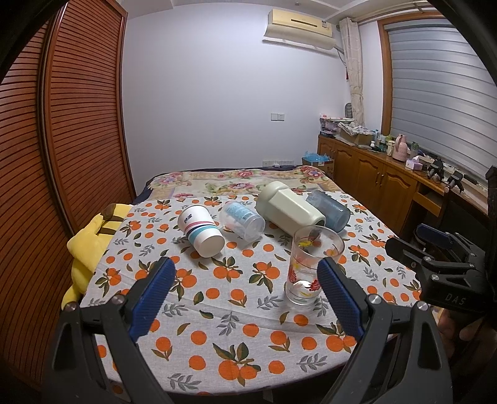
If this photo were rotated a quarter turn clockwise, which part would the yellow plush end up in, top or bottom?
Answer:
Top
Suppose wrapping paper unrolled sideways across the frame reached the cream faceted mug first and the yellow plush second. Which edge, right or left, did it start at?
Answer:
Right
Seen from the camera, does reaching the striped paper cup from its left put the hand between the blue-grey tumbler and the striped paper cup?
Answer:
No
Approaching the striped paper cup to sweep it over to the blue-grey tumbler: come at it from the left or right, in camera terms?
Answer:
Left
